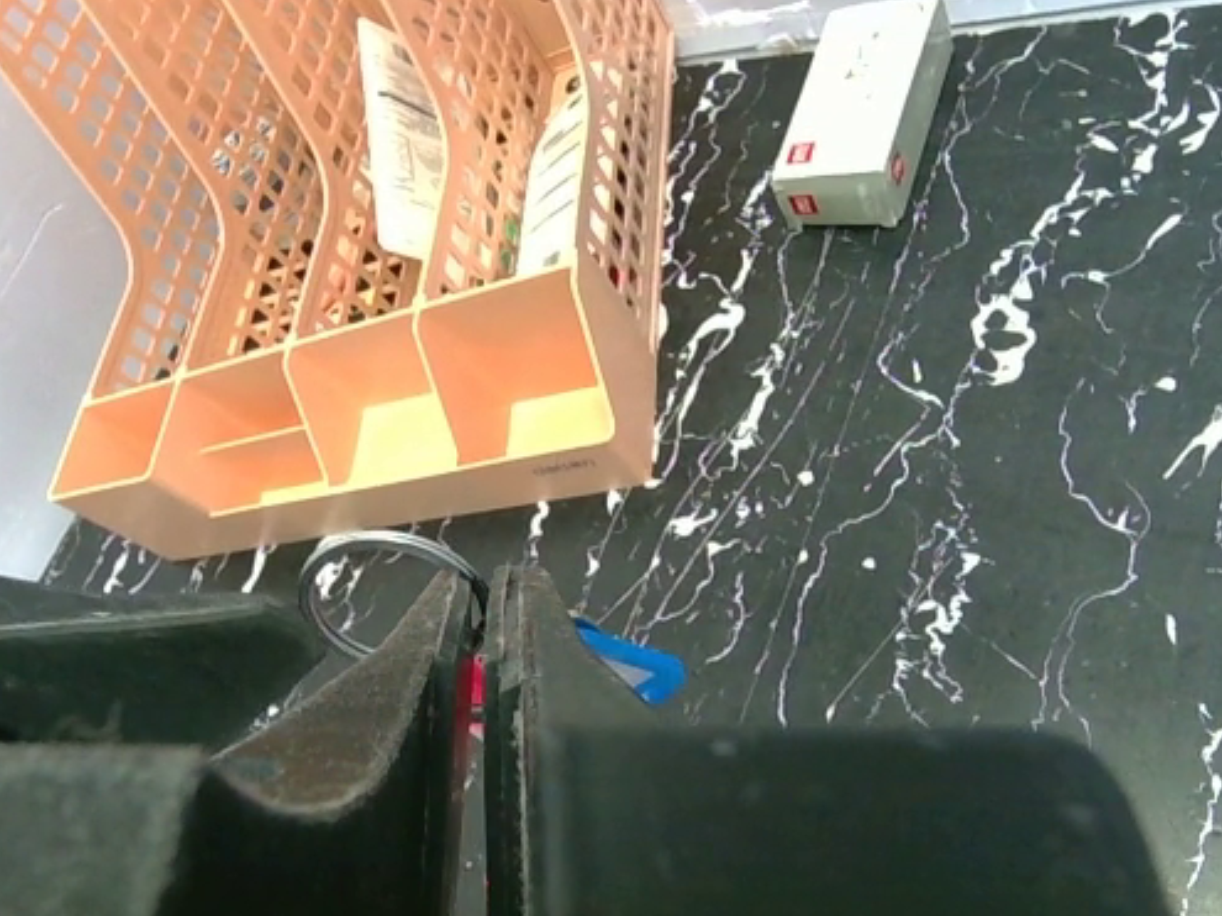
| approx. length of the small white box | 4.6 in |
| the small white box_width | 2.4 in |
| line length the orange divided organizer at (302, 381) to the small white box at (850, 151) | 11.1 in |
